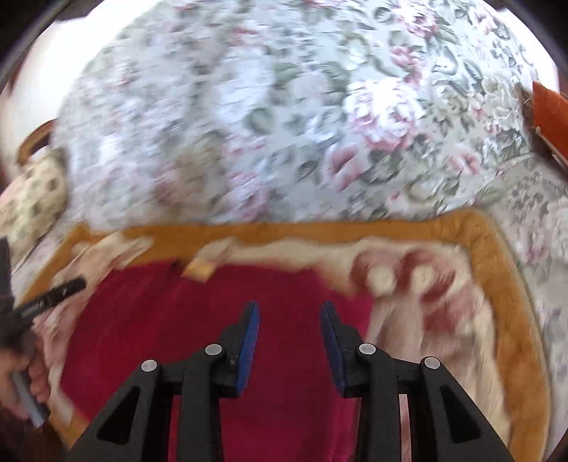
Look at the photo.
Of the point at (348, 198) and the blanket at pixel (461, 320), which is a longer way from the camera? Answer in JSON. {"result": "point at (348, 198)"}
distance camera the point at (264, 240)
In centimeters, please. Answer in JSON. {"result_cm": 33.9}
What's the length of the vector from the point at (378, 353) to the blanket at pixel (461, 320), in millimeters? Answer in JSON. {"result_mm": 190}
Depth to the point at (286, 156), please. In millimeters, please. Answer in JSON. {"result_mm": 294}
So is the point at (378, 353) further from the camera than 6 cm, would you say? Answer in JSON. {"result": true}
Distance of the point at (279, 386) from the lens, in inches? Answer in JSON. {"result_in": 6.7}
